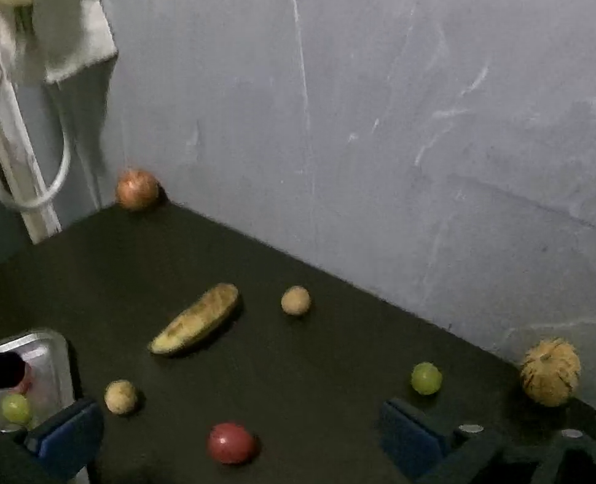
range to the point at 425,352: 38 cm.
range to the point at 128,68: 58 cm.
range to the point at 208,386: 37 cm.
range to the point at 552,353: 30 cm.
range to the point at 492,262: 35 cm.
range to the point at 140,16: 51 cm.
